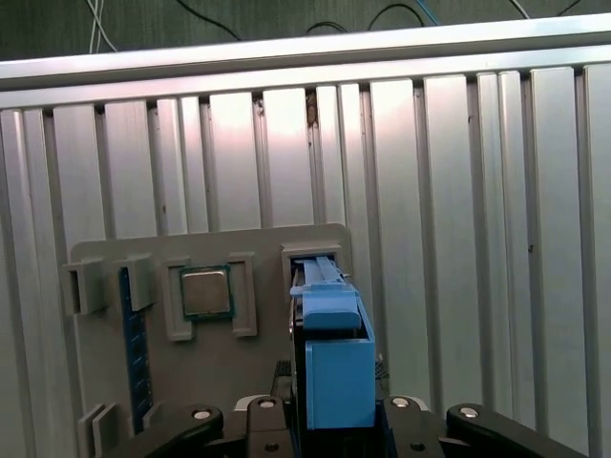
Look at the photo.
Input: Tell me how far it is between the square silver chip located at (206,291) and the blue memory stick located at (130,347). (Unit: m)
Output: Best guess: 0.064 m.
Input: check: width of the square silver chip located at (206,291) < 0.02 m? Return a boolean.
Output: False
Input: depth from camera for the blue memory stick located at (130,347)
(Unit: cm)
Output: I'd say 25.8 cm.
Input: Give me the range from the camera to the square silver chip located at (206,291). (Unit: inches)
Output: Roughly 10.5 in.
